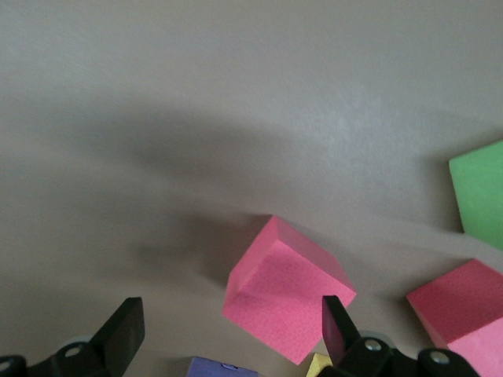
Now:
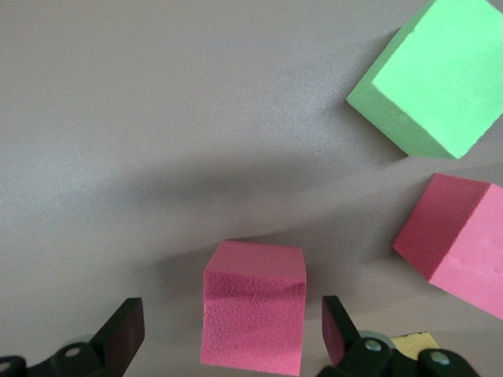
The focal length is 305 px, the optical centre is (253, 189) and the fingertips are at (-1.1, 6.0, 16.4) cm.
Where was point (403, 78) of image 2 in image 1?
out of view
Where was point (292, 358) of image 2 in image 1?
[303, 349]
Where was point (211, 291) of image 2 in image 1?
[271, 260]
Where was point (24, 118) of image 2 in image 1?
out of view
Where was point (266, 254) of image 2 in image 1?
[314, 250]
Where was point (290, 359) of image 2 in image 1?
[301, 348]
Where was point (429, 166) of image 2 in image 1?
[476, 249]
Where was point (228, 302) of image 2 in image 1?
[280, 277]
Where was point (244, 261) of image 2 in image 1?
[301, 246]
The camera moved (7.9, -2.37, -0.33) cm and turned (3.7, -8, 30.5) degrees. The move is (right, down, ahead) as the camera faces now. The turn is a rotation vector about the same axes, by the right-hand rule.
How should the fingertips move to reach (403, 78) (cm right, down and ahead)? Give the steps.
In image 1: out of view, so can't triangulate
Depth ≈ 14.4 cm
Right of the camera = (x - centre x) * depth / focal length = (403 - 253) * 14.4 / 305 = 7.1 cm
Down from the camera = (y - centre y) * depth / focal length = (78 - 189) * 14.4 / 305 = -5.2 cm
From the fingertips = (right, down, depth) - fingertips = (7.1, -5.2, 14.4) - (-1.1, 6.0, 16.4) = (8.2, -11.2, -2.0) cm
Would closing now pinch that exact spot? no
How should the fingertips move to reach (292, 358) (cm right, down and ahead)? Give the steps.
In image 1: (303, 349)
Lens distortion: small
With the camera's turn undone = (303, 349) rotated by (-3.7, 8, -30.5) degrees = (436, 319)
Disparity in x = 436 - 292 = 144 px
Pixels from centre = 436 - 253 = 183 px
Depth = (focal length * move right - pixels from centre * move ahead) / disparity = (305 * 7.9 - 183 * (-0.33)) / 144 = (2409.5 - (-60.39)) / 144 = 2469.89 / 144 = 17.2 cm
Right of the camera = (x - centre x) * depth / focal length = (292 - 253) * 17.2 / 305 = 2.2 cm
Down from the camera = (y - centre y) * depth / focal length = (358 - 189) * 17.2 / 305 = 9.5 cm
From the fingertips = (right, down, depth) - fingertips = (2.2, 9.5, 17.2) - (-1.1, 6.0, 16.4) = (3.3, 3.5, 0.8) cm
Would closing now pinch that exact spot? no
